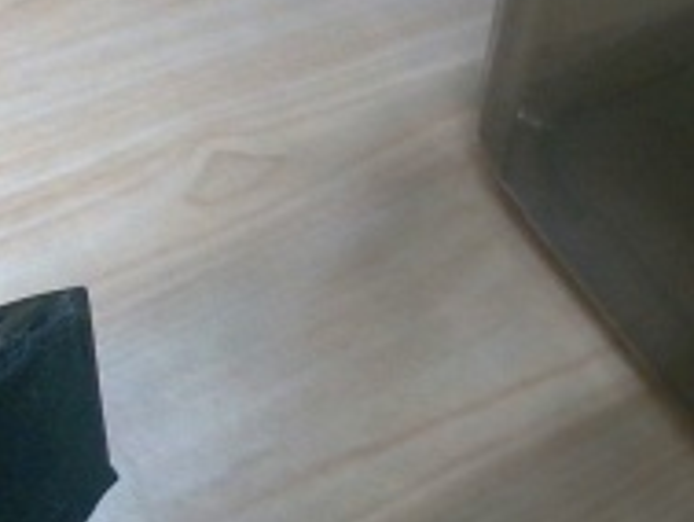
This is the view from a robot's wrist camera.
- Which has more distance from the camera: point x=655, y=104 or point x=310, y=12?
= point x=310, y=12
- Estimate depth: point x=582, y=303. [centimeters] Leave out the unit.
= 15.7
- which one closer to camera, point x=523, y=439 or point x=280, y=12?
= point x=523, y=439
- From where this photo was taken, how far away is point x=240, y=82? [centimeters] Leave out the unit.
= 17.9
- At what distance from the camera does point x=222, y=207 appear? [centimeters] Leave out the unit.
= 16.2
